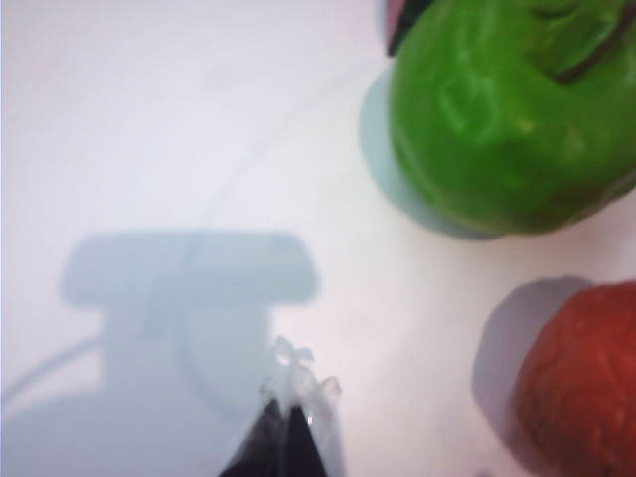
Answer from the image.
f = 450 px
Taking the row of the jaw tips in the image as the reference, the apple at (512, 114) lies above it.
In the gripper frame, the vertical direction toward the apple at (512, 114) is up.
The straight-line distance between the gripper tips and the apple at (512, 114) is 86 mm.
